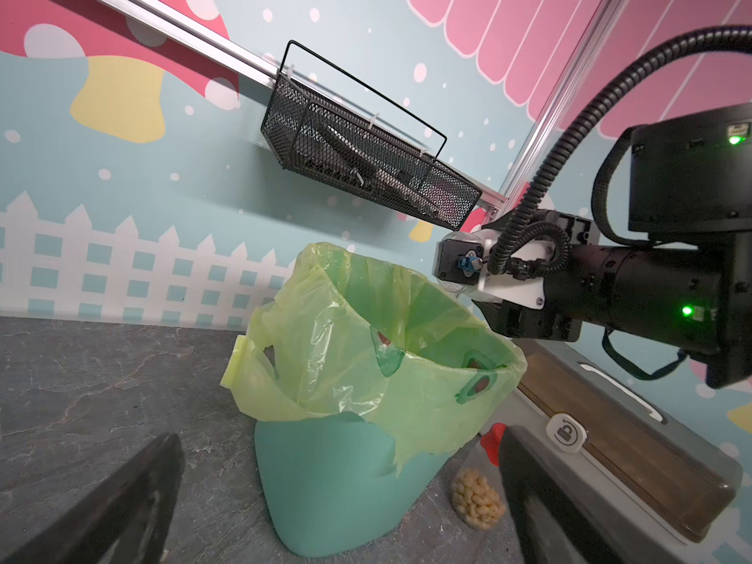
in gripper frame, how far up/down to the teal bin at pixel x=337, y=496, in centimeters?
Down: 21.2 cm
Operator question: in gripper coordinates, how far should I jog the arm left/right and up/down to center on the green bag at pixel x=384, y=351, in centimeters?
Right: 3.4 cm / down: 6.0 cm
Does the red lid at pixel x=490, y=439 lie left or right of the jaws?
Right
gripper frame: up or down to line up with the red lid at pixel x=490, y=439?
Down
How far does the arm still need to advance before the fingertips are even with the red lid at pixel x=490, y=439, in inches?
About 9.1 in
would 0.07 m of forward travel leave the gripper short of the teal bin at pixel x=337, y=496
Yes
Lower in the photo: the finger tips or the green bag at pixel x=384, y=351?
The finger tips
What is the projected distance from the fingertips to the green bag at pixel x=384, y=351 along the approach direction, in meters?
About 0.116 m
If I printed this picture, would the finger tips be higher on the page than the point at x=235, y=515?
Yes
